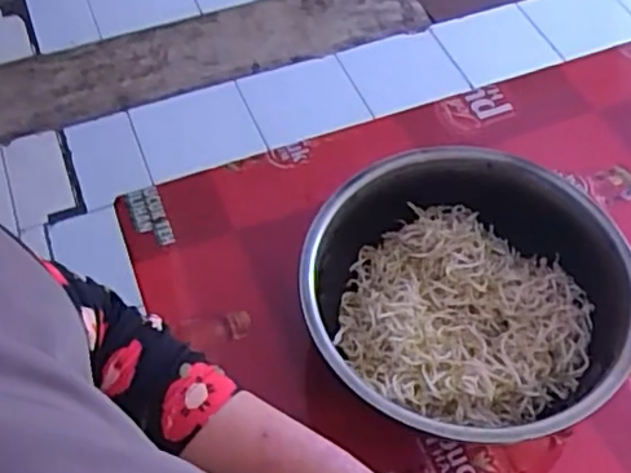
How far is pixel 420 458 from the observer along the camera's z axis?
0.660 m

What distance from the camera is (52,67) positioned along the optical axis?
2.037m

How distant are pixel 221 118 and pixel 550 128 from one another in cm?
125.8

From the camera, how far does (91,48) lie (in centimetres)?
206.5

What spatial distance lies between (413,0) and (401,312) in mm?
1665

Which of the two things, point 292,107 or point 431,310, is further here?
point 292,107

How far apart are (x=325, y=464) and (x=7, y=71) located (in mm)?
1955

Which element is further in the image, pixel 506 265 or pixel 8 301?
pixel 506 265

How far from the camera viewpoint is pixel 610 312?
0.642 meters

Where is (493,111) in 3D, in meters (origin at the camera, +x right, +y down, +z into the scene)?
(0.222, -0.156, 0.898)

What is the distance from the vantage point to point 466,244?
2.342 ft

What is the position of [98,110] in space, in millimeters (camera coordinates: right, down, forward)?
(-566, -330, 1930)

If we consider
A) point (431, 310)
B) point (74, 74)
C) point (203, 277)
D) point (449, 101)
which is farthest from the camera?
point (74, 74)

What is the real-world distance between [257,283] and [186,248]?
8.5 cm

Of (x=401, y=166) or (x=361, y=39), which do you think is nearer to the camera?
(x=401, y=166)

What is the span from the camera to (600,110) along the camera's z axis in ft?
2.897

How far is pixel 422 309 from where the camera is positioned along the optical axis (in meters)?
0.685

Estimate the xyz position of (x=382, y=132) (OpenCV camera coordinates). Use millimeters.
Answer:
(82, -127, 887)

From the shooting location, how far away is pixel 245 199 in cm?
84.5

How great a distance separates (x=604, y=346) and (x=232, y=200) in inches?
16.99

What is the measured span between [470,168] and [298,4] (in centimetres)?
156.5

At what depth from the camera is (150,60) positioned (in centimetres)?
200.8

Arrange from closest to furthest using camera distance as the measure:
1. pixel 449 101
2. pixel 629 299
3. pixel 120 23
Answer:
pixel 629 299 → pixel 449 101 → pixel 120 23
